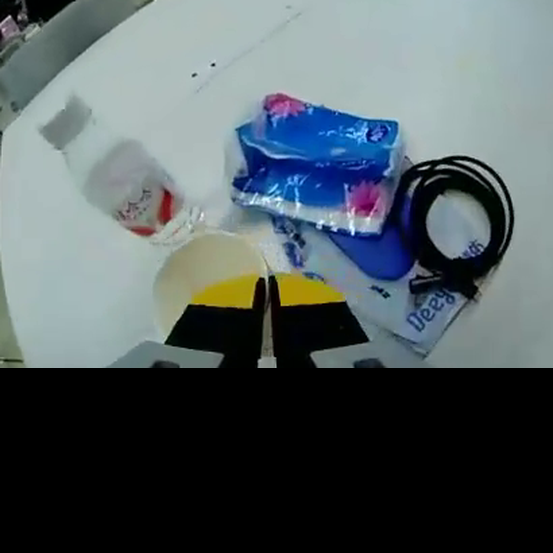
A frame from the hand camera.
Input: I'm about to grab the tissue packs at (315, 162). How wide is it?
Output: 0.128 m
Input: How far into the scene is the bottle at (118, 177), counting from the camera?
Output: 0.156 m
